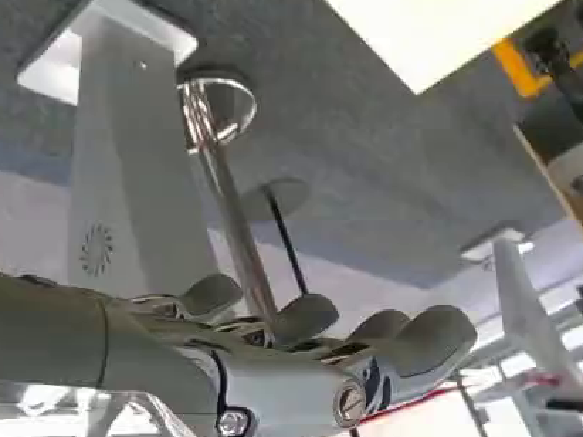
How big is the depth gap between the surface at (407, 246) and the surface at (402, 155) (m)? 0.71 m
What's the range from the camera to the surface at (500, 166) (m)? 2.45 m
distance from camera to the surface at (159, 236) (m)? 1.05 m
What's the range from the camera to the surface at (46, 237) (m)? 1.84 m
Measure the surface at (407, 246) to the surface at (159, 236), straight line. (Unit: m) 1.96 m
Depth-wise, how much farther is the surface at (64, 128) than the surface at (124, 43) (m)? 0.25 m
